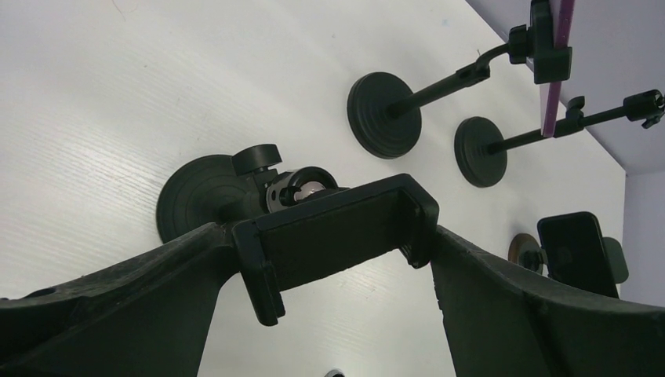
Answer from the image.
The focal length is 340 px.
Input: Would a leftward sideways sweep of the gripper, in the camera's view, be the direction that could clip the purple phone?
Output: no
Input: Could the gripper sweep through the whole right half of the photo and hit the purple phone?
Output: yes
